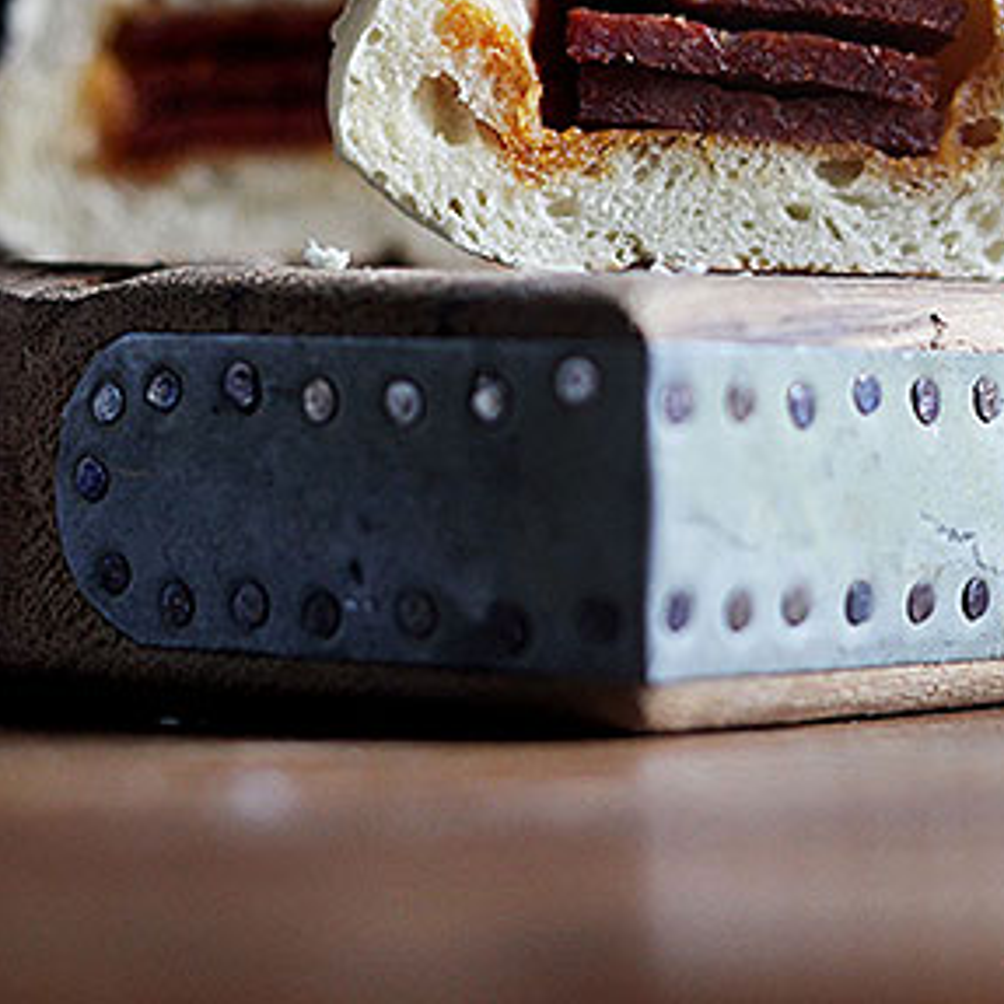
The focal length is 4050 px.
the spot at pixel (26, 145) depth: 53cm
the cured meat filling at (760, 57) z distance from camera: 42cm
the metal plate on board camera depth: 36cm
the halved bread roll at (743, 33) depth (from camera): 42cm
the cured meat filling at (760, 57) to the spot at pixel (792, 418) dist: 6cm
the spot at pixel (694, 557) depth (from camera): 36cm
